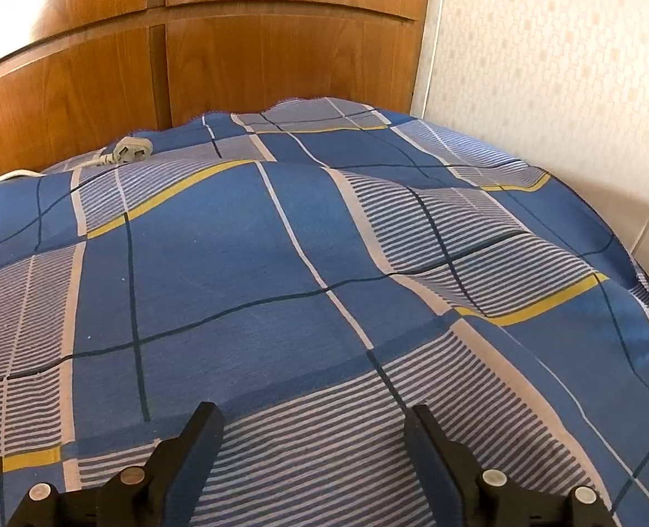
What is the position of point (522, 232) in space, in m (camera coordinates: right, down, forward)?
(0.119, -0.023, 0.181)

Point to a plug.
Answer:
(130, 151)

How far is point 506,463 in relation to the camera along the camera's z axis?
0.09 m

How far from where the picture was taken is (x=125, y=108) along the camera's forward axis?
1.099 ft

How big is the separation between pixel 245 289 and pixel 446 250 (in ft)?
0.37

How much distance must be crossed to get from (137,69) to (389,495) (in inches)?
17.96

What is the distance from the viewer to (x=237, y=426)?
10.7 cm

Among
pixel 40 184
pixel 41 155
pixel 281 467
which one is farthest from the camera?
pixel 41 155

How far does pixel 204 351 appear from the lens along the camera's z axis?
131mm

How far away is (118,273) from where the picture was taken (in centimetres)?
16.5

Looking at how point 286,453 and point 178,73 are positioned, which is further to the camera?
point 178,73

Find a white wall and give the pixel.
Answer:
[569, 43]

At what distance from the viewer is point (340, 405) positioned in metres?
0.12

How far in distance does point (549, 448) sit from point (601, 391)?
7.6cm

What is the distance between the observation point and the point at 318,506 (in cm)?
8.7

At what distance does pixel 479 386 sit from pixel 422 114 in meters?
0.51

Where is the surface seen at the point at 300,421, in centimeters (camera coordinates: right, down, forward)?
(-0.9, 5.6, 11.1)

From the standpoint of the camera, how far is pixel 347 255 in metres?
0.19

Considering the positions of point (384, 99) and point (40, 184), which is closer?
point (40, 184)
